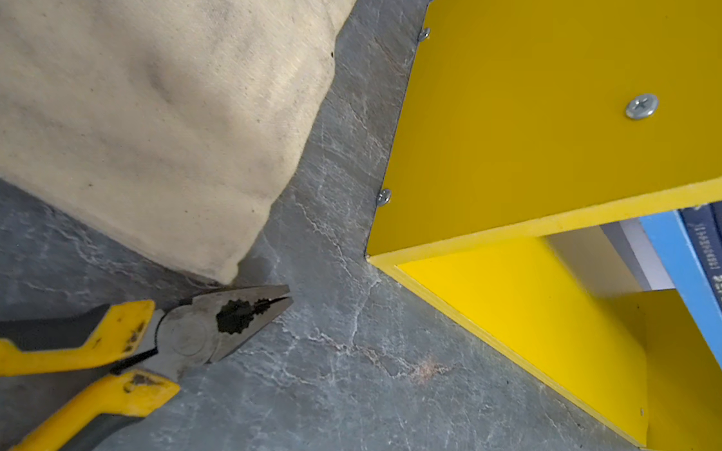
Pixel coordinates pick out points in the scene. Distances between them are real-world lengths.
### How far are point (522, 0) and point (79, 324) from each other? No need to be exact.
Straight-line distance, point (522, 0) to point (79, 324): 251 mm.

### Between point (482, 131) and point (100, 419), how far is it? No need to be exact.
Taking depth into account, point (100, 419) and point (482, 131) are 187 mm apart.

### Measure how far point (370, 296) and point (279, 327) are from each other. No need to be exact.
Point (370, 296) and point (279, 327) sit about 59 mm from each other.

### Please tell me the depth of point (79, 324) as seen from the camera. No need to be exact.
Measured from the camera, point (79, 324) is 134 mm away.

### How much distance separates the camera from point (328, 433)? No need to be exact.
Point (328, 433) has a depth from the camera of 200 mm.

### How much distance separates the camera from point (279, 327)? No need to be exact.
The distance from the camera to point (279, 327) is 194 mm.

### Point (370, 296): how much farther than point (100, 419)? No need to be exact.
In this image, point (370, 296) is behind point (100, 419) by roughly 105 mm.

